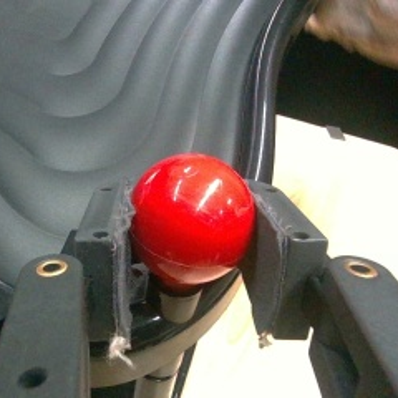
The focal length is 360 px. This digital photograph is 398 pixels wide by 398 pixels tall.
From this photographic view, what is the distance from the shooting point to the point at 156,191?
0.089 metres

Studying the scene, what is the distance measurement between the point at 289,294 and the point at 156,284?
3.6 cm

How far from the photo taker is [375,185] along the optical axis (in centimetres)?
44.0

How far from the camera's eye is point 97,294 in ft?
0.252

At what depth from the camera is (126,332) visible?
0.266 feet

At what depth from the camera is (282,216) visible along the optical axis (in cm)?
9.0

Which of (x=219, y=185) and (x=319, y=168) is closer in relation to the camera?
(x=219, y=185)

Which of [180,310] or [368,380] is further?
[180,310]

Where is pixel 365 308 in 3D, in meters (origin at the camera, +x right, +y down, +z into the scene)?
(0.028, 0.019, 0.066)

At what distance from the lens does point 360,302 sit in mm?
67

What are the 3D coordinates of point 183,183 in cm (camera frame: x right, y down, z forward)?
(-0.4, -0.4, 8.9)

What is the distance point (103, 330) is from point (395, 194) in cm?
42.3

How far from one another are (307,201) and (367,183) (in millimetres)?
104

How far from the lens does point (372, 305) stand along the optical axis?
67mm

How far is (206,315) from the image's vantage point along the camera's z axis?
0.118m

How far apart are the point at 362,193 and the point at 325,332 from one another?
37.7cm

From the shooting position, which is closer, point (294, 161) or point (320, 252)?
point (320, 252)
